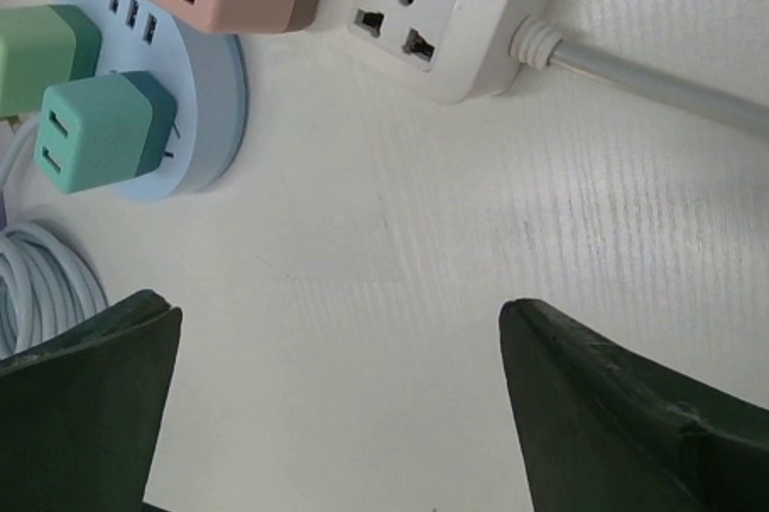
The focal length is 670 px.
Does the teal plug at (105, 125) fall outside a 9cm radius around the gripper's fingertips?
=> Yes.
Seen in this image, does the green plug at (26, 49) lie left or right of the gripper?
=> Left.
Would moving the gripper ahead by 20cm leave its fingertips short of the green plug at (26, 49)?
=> No.
